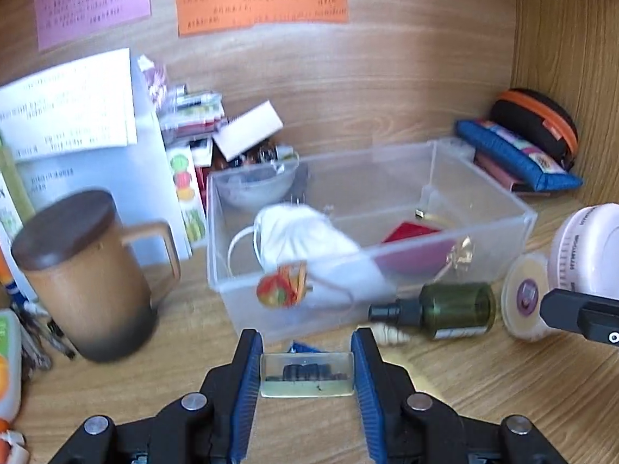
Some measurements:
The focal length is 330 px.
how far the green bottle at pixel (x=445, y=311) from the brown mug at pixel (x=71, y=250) about 25.1 cm
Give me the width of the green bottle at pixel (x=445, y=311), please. about 3.9 cm
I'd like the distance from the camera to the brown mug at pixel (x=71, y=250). about 16.6 cm
